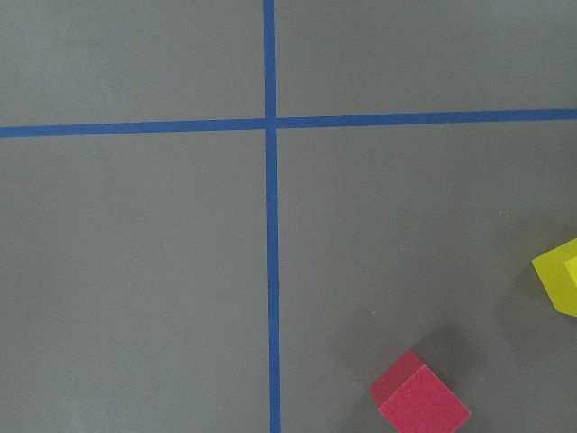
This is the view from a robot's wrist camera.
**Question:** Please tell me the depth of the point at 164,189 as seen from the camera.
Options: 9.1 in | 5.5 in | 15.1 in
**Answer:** 15.1 in

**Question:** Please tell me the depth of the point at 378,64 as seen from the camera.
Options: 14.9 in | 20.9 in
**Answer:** 14.9 in

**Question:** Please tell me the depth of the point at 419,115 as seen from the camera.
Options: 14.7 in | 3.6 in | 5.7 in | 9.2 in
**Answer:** 14.7 in

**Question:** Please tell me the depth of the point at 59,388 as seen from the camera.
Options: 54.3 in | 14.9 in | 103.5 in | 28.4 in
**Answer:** 14.9 in

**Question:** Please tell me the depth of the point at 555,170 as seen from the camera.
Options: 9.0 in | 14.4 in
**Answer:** 14.4 in

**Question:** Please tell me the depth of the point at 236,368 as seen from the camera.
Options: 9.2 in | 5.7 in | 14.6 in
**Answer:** 14.6 in

